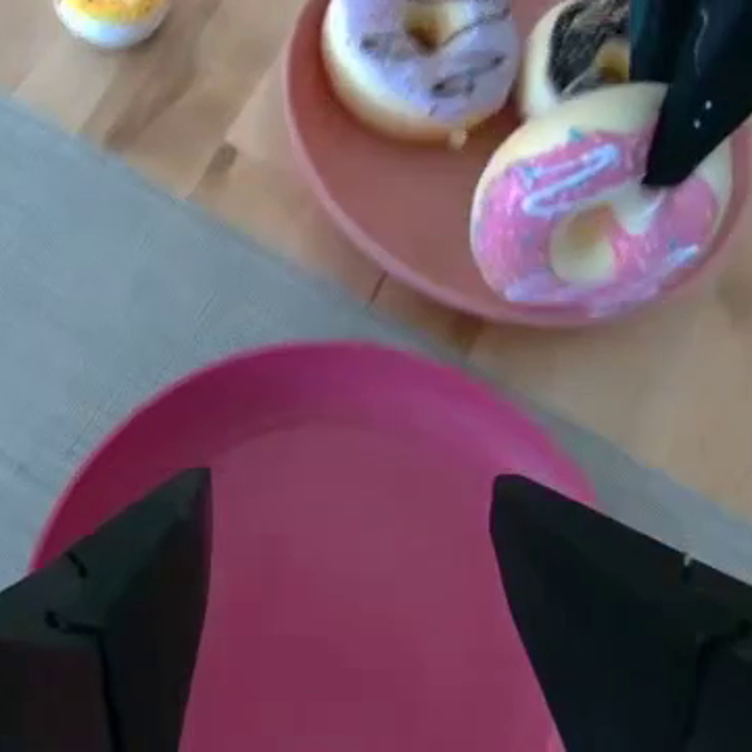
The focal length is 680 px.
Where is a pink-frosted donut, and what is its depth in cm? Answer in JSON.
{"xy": [590, 241], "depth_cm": 23.2}
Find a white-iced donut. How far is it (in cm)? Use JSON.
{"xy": [423, 59], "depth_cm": 27.0}
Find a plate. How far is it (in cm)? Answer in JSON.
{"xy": [362, 656], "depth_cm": 23.0}
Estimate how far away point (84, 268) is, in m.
0.27
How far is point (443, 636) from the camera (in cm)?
23.6
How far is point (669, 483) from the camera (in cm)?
26.6
